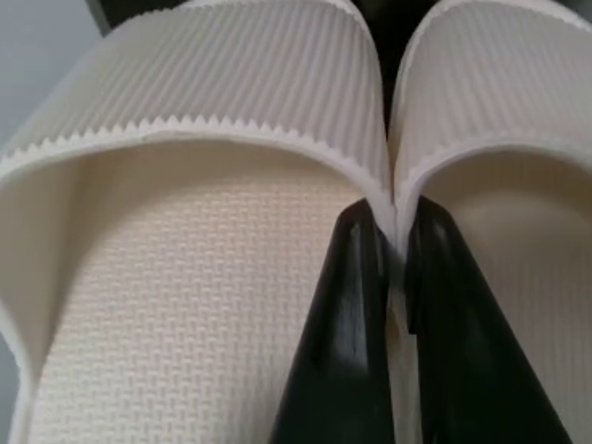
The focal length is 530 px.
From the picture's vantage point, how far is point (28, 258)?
21.5 centimetres

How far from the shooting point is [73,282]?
0.723ft

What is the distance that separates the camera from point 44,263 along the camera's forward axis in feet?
0.75

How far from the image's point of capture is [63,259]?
9.45 inches

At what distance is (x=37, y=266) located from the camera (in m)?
0.22
